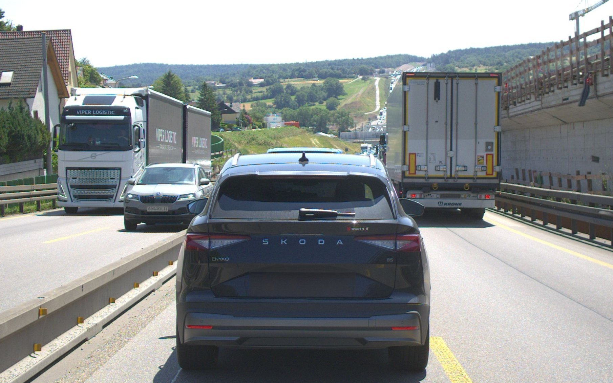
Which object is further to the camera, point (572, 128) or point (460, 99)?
point (572, 128)

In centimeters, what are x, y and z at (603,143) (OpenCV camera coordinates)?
(1088, -176, 4256)

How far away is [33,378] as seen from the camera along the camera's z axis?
7.96m

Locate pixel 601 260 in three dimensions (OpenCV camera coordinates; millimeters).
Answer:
(4842, 1122, 19021)

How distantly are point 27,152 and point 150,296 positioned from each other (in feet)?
184

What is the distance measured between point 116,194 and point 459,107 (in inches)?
482

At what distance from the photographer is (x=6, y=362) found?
7.64 meters

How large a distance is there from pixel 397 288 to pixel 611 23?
96.8 feet

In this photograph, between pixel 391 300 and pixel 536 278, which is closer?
pixel 391 300

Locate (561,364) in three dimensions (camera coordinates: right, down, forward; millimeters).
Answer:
(1970, 1331, 8968)

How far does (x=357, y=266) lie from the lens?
7.46m

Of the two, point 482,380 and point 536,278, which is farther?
point 536,278

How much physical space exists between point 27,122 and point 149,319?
57150 mm

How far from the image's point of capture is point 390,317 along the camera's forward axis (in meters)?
7.41

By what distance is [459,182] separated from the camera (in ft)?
98.8

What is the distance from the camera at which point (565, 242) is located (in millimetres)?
23506

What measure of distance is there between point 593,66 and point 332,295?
33.1 metres

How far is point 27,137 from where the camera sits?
66667 mm

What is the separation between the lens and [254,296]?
743cm

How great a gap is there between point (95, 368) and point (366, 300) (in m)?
2.47

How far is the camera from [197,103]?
46.9 meters

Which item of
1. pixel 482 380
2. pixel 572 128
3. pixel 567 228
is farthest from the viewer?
pixel 572 128

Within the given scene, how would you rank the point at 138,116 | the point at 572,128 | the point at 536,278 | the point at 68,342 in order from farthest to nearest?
the point at 572,128 → the point at 138,116 → the point at 536,278 → the point at 68,342
